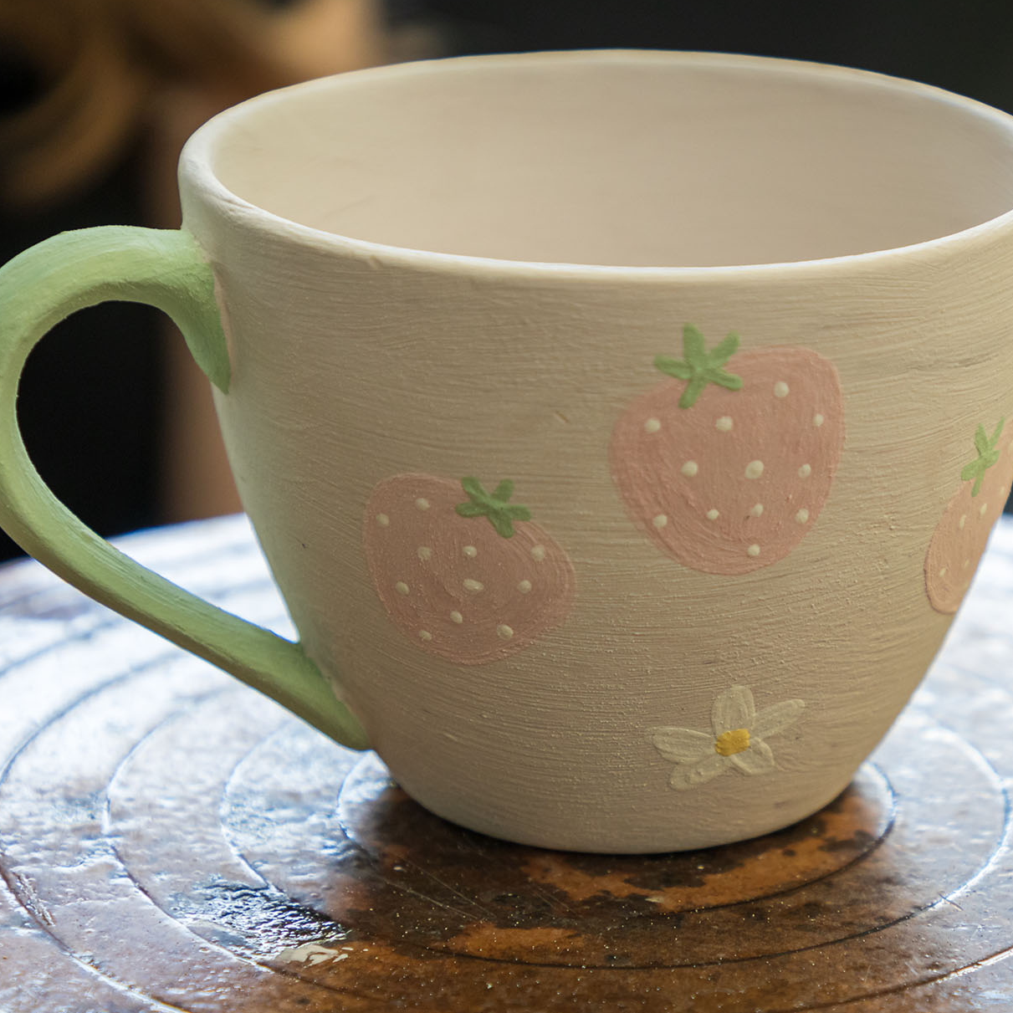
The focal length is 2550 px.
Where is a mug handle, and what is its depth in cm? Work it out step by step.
Location: (27, 492)
Opposite edges: (17, 256), (353, 748)
Size in the image = sqrt((353 - 17)**2 + (748 - 256)**2) = 596 px
Real size ~ 6.7 cm
Distance from the camera = focal length * real size / size in the image = 2550 * 6.7 / 596 = 28.7 cm
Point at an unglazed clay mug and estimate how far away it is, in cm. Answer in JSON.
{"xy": [582, 420], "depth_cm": 26.9}
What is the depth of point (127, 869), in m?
0.295
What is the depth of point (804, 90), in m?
0.345
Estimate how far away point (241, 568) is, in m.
0.380
